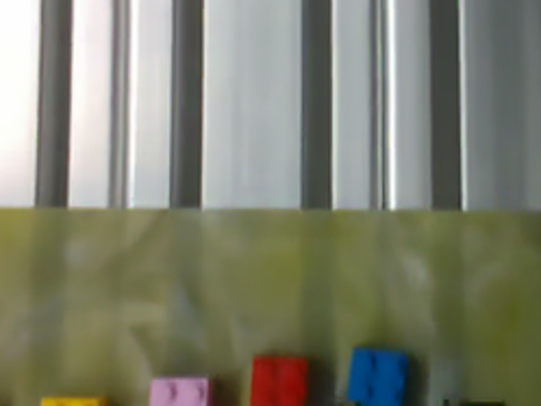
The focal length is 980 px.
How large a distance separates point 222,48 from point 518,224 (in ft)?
0.347

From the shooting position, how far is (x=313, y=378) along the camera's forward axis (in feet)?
0.975

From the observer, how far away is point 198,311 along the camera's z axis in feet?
0.992

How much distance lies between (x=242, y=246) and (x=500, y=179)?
0.081 metres

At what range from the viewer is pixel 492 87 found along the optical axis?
0.968 ft

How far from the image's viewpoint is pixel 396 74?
0.299m

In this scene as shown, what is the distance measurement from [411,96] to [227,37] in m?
0.060

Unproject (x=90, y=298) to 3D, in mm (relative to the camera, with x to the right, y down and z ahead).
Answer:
(-53, 28, 307)

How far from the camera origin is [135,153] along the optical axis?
0.308 metres

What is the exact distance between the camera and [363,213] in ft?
0.977

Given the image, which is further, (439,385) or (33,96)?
(33,96)

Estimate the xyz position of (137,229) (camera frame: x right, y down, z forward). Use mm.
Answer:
(-39, 8, 306)

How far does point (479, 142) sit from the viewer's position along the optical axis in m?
0.295

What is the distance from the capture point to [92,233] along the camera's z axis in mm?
308

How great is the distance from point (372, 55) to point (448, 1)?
0.029 m

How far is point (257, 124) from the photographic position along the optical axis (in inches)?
11.96

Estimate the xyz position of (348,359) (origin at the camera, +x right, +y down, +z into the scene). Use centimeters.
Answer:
(2.3, 4.7, 29.6)

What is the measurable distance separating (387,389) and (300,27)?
113 mm

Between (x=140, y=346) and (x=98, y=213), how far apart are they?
0.042 m
